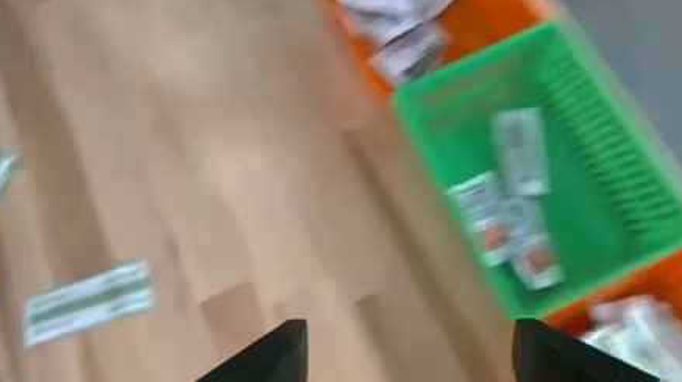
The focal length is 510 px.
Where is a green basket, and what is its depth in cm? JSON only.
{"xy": [618, 214], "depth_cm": 30.9}
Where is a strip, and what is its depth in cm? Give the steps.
Pixel: (102, 298)
Edges: (25, 324), (150, 281)
Apparent size = sqrt((150 - 25)^2 + (324 - 281)^2) = 132 px
True size: about 9.0 cm
Depth = focal length * true size / apparent size = 510 * 9.0 / 132 = 34.8 cm
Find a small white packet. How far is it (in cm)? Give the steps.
Pixel: (476, 195)
Edges: (470, 180), (508, 257)
Apparent size = sqrt((508 - 470)^2 + (257 - 180)^2) = 86 px
True size: about 5.7 cm
Depth = focal length * true size / apparent size = 510 * 5.7 / 86 = 33.8 cm
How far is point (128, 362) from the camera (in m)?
0.323
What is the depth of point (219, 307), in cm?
32.8
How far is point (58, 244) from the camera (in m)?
0.350
